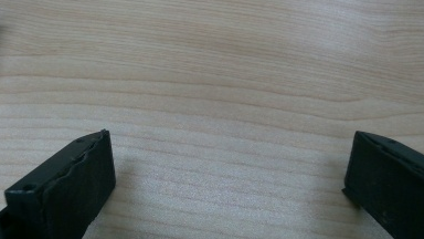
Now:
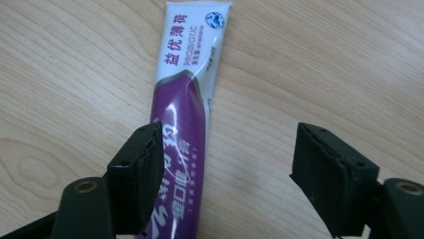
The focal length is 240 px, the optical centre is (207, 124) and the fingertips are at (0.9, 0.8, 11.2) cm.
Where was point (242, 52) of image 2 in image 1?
[21, 56]
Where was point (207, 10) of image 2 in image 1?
out of view
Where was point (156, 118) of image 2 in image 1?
out of view
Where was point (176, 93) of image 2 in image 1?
out of view
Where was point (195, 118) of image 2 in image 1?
out of view
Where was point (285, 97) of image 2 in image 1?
[82, 86]
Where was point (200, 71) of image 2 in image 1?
out of view
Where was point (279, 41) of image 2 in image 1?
[71, 29]
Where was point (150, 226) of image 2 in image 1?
out of view
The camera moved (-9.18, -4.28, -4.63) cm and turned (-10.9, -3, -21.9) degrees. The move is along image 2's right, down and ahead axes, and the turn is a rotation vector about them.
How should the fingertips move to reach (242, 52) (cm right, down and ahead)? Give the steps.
Match in image 1: (21, 56)
Lens distortion: small
Corrected for the turn = (21, 56) rotated by (10.9, 3, 21.9) degrees = (72, -61)
Shift in x = 72 - 242 = -170 px
Pixels from centre = 72 - 207 = -135 px
Depth = (focal length × move right - pixels from centre × move ahead) / shift = (240 × (-9.18) - (-135) × (-4.63)) / (-170) = (-2203.2 - 625.05) / (-170) = -2828.25 / (-170) = 16.6 cm
Right of the camera = (x - centre x) × depth / focal length = (242 - 207) × 16.6 / 240 = 2.4 cm
Down from the camera = (y - centre y) × depth / focal length = (52 - 124) × 16.6 / 240 = -5.0 cm
Offset = (right, down, depth) - fingertips = (2.4, -5.0, 16.6) - (0.9, 0.8, 11.2) = (1.5, -5.8, 5.4) cm
Would the fingertips close on that exact spot? no
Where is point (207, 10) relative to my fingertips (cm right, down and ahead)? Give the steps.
Match in image 1: out of view, so can't triangulate
Depth ≈ 15.4 cm
Right of the camera = (x - centre x) × depth / focal length = (207 - 207) × 15.4 / 240 = 0.0 cm
Down from the camera = (y - centre y) × depth / focal length = (10 - 124) × 15.4 / 240 = -7.3 cm
Offset = (right, down, depth) - fingertips = (0.0, -7.3, 15.4) - (0.9, 0.8, 11.2) = (-0.9, -8.1, 4.2) cm
Would the fingertips close on that exact spot? no
